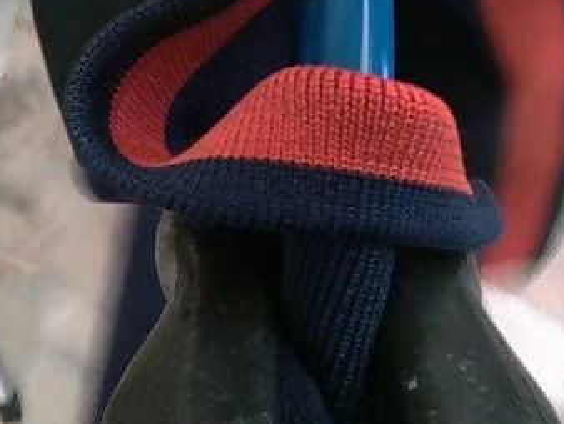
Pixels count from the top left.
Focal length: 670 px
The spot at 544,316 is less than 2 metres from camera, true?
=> yes
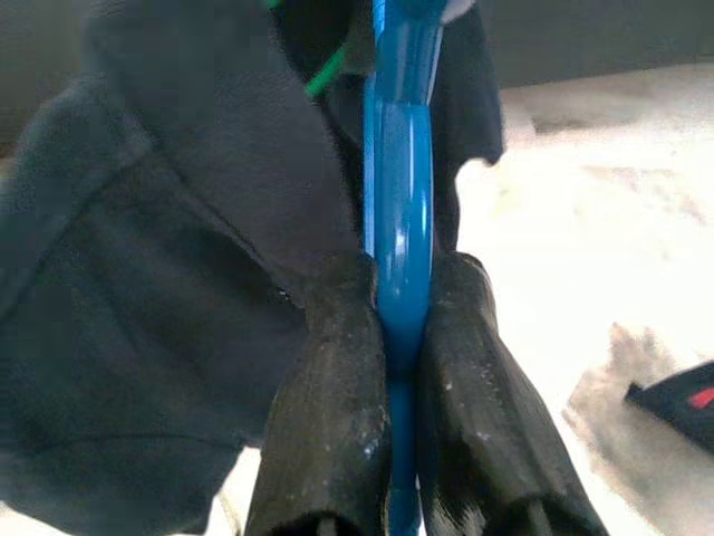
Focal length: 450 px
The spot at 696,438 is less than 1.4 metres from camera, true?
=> yes
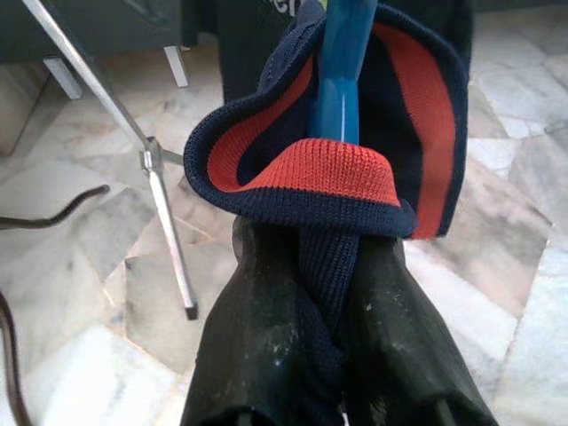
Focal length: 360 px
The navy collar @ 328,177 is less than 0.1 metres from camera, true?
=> yes
